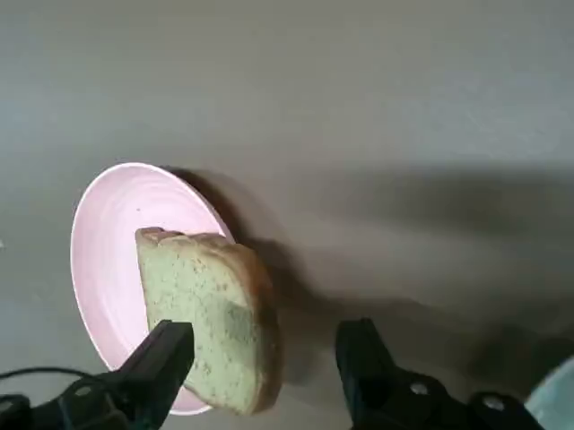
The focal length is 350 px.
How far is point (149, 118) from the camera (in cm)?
27.8
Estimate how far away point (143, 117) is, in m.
0.281
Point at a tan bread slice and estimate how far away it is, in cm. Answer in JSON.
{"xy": [202, 279], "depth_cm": 20.5}
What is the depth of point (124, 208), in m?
0.288
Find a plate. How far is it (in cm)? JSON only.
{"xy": [132, 196], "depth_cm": 27.9}
